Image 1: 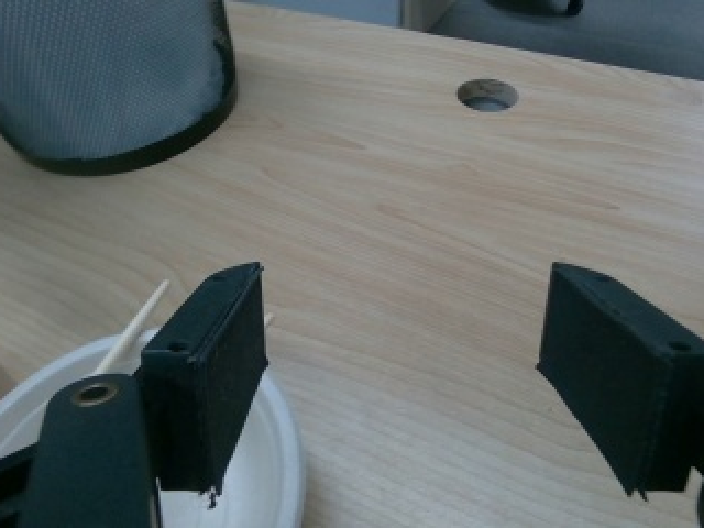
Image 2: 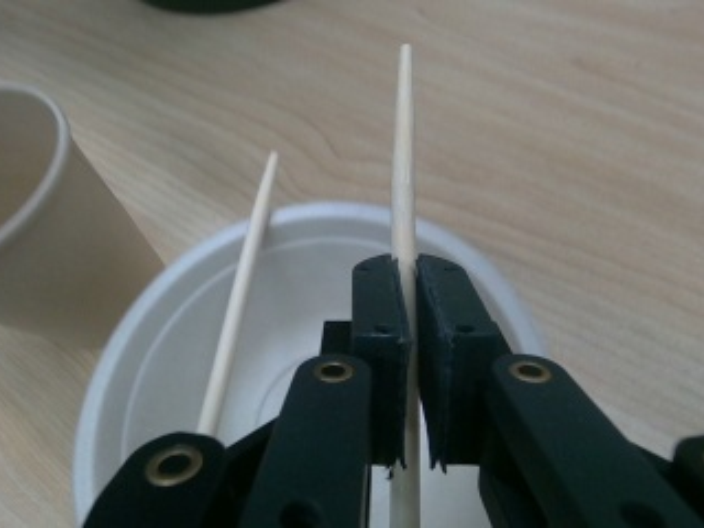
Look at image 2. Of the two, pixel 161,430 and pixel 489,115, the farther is pixel 489,115.
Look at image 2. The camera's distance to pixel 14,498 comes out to 17.7 centimetres.
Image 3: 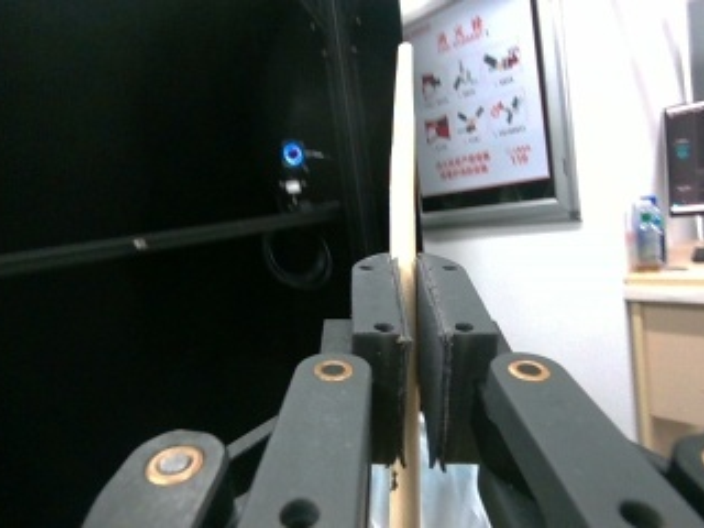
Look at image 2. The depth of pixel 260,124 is 24.7 centimetres.
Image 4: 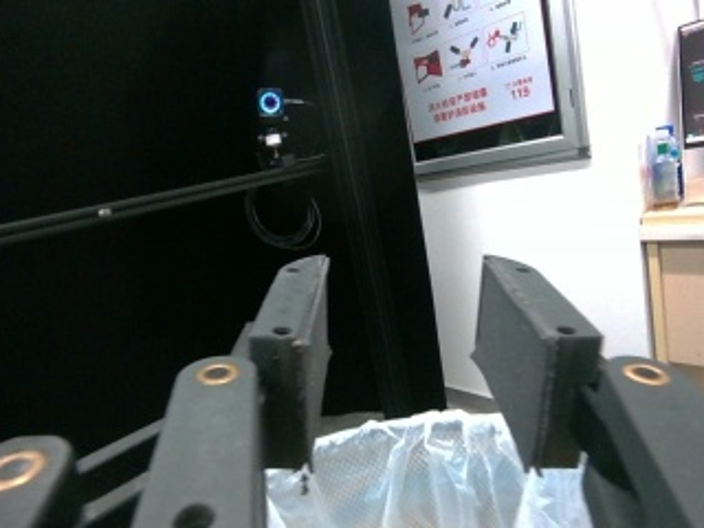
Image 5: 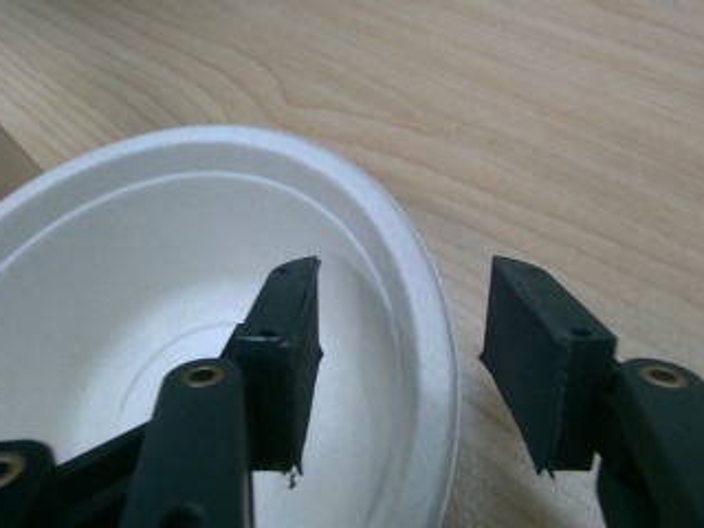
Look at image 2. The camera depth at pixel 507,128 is 22.3 centimetres.
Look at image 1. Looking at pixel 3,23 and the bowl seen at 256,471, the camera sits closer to the bowl seen at 256,471.
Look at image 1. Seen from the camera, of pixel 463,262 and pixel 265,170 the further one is pixel 265,170.
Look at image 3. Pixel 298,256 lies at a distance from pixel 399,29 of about 82.0 centimetres.
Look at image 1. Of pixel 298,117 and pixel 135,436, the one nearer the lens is pixel 135,436.
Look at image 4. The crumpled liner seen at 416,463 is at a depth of 28.9 centimetres.
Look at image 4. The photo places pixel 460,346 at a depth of 176.4 centimetres.
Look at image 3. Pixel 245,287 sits 148.2 centimetres from the camera.
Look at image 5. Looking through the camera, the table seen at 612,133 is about 15.6 centimetres away.
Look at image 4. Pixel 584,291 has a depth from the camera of 136.8 centimetres.
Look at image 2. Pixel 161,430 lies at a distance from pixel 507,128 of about 19.1 centimetres.
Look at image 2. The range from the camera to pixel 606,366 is 16.9 centimetres.
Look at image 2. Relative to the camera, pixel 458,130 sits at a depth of 22.7 centimetres.
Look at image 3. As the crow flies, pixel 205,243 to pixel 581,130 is 111.1 centimetres.
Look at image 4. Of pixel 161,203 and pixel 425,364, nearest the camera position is pixel 161,203.
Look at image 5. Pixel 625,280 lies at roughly 13.2 centimetres from the camera.
